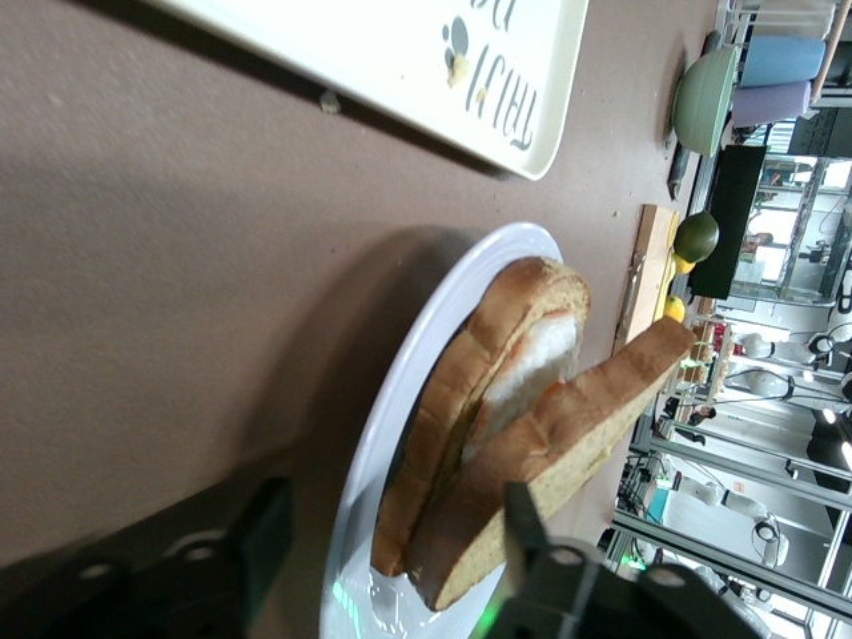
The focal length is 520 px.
Moving the pale plate @ (368, 605) over to the slice requires a horizontal shift in the frame to the right.
For the slice versus the pale plate @ (368, 605) in the camera frame, the vertical direction is up.
